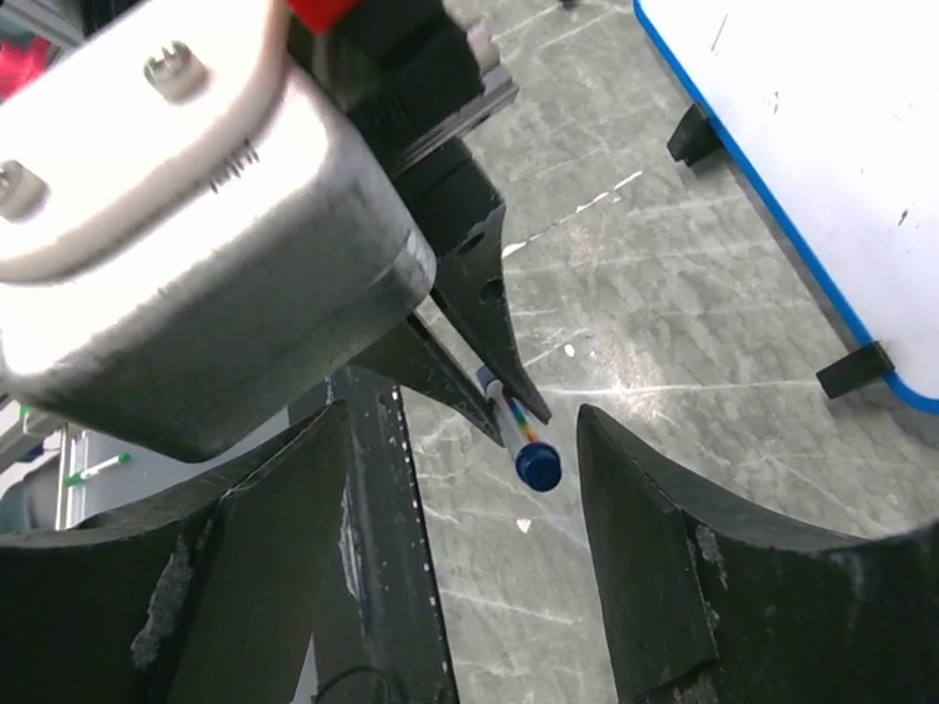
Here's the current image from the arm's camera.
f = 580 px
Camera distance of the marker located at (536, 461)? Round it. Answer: 13 cm
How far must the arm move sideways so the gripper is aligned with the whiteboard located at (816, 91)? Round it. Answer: right: 15 cm
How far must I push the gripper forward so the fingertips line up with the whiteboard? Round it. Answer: 16 cm
